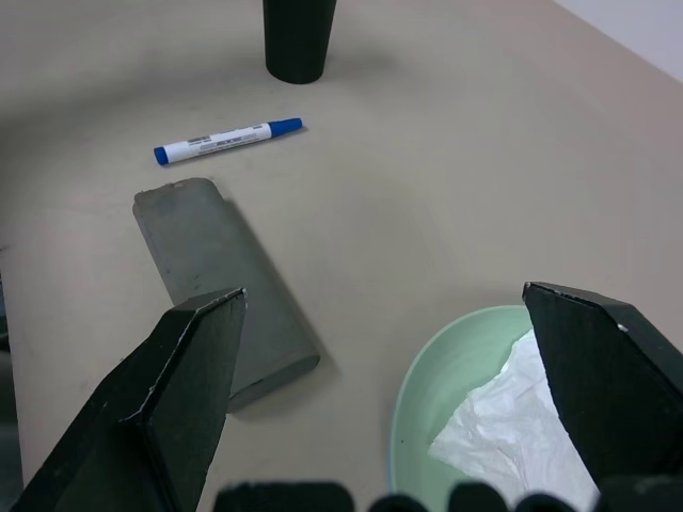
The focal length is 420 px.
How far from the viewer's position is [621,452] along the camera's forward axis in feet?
0.228

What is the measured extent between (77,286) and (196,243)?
8.0 cm

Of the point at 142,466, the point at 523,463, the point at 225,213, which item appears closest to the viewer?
the point at 142,466

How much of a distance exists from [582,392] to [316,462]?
174 millimetres

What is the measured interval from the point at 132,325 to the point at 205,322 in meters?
0.205

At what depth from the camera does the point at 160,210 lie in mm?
284

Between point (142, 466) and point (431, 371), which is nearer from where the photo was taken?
point (142, 466)

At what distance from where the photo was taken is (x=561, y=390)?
0.086 m

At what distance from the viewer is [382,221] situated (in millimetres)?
331

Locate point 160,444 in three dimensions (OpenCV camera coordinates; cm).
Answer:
(-2.6, 2.8, 6.1)

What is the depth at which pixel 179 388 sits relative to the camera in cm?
6.7

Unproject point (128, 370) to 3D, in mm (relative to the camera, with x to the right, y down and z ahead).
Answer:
(-33, 18, 65)

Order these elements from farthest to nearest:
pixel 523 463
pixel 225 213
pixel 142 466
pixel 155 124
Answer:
pixel 155 124 > pixel 225 213 > pixel 523 463 > pixel 142 466

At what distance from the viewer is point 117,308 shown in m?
0.260

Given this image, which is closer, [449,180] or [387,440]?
[387,440]

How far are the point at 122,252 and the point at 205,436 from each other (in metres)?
0.242

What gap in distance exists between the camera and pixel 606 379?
7.2 centimetres

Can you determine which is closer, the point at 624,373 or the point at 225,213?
the point at 624,373

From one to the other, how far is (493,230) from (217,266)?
8.76 inches

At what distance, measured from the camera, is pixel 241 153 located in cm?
35.1

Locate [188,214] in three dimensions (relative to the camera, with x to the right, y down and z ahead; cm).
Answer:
(-10.1, -2.8, 28.5)

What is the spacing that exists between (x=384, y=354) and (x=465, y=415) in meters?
0.058

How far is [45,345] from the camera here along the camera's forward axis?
24.2 centimetres
